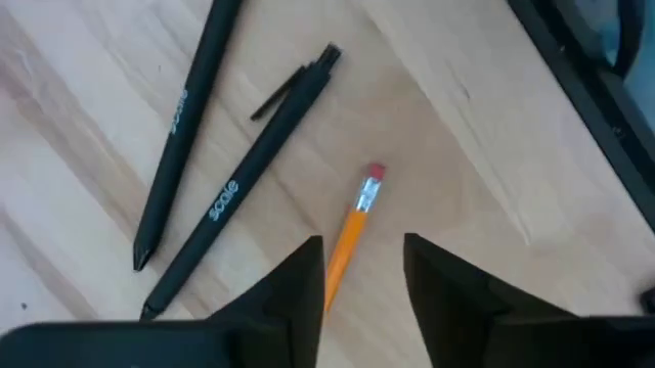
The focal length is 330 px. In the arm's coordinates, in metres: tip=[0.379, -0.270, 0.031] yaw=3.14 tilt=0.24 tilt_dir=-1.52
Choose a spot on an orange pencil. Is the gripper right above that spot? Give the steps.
Orange pencil: pixel (354, 227)
Spot straight below the gripper: (357, 232)
Gap right in the picture ≈ -0.002 m
Gap up in the picture ≈ 0.001 m
Picture right, in the arm's axes = (cos(yaw), sin(yaw)) = (cos(3.14), sin(3.14)) = (-1.000, 0.002)
Picture up, in the arm's axes = (-sin(yaw), cos(yaw)) = (-0.002, -1.000)
Move = gap right × picture right + gap up × picture up = -0.002 × (-1.000, 0.002) + 0.001 × (-0.002, -1.000) = (0.002, -0.001) m
Goal = tip + move = (0.379, -0.270) + (0.002, -0.001) = (0.381, -0.271) m
Distance to move = √(0.002² + (-0.001)²) = 0.002 m
Lined up (within 0.02 m)? 0.002 < 0.02, so yes
